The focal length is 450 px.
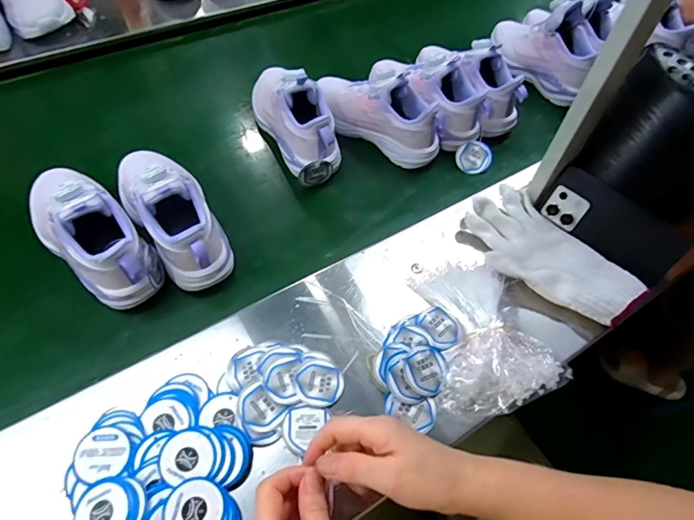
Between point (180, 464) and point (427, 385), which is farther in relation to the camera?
point (427, 385)

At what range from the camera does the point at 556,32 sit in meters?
0.72

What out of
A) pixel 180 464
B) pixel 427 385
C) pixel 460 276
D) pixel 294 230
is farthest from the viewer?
pixel 294 230

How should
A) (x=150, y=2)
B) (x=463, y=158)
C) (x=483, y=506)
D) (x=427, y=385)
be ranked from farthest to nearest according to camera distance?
(x=150, y=2), (x=463, y=158), (x=427, y=385), (x=483, y=506)

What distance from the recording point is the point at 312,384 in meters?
0.44

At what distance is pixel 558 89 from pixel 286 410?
2.234ft

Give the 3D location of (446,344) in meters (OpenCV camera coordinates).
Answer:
(0.106, 0.090, 0.475)

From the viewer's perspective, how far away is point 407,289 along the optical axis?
51.9 centimetres

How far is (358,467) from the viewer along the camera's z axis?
32.3cm

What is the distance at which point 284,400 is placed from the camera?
432 mm

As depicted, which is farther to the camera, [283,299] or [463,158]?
[463,158]

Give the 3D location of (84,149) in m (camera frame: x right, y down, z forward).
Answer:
(-0.379, -0.160, 0.666)

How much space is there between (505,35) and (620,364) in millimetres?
950

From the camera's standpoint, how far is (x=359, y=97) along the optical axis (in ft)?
2.08

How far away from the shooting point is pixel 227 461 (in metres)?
0.40

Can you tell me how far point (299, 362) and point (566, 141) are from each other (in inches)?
15.16

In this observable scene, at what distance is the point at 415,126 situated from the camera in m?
0.60

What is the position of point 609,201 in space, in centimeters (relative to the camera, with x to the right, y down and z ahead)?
(31.7, -7.0, 53.1)

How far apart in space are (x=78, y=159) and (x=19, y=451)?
412 mm

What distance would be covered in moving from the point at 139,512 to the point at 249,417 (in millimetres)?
110

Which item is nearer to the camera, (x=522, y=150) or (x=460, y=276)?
(x=460, y=276)

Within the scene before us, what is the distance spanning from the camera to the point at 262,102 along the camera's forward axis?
667mm
